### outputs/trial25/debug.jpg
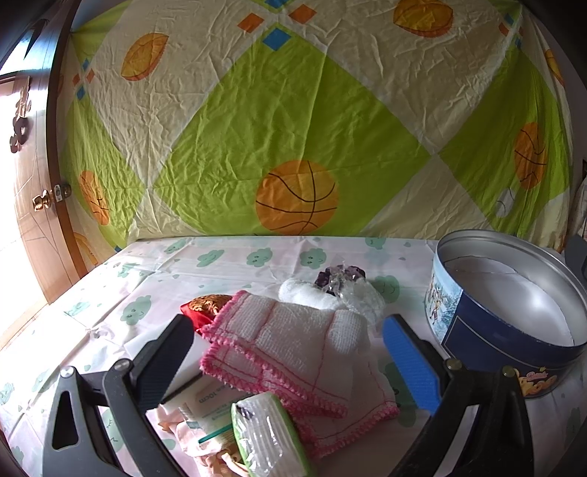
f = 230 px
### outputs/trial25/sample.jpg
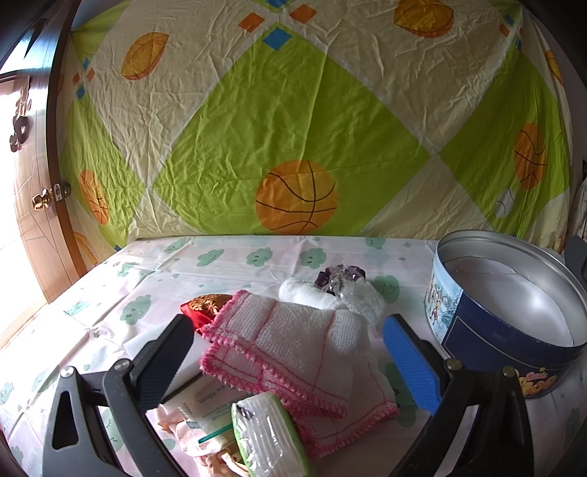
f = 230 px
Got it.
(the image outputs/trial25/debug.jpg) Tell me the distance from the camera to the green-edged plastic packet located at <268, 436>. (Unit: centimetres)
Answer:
7.1 centimeters
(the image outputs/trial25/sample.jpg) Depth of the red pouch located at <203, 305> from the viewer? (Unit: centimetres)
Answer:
20.4 centimeters
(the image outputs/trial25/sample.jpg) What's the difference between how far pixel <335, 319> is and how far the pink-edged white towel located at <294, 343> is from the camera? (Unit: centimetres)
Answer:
2.8 centimeters
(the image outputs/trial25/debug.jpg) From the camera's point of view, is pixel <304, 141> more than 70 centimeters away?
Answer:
nope
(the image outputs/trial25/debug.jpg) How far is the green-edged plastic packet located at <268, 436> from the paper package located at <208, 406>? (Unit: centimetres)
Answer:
5.6 centimeters
